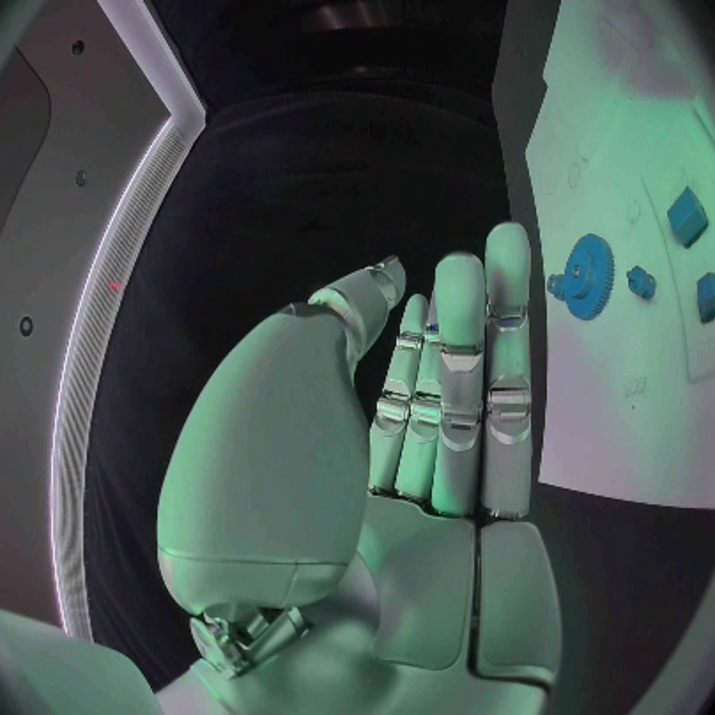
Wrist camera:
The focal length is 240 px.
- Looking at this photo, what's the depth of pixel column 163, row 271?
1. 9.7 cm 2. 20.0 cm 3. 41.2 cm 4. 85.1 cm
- 4
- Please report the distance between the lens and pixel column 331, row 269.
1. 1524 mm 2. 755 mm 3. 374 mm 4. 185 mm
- 2
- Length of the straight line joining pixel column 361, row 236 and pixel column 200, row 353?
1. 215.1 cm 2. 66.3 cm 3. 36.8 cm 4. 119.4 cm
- 2
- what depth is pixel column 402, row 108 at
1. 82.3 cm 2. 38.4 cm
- 1
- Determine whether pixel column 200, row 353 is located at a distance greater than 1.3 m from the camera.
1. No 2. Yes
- 1
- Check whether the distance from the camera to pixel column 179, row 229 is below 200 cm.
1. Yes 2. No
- 1
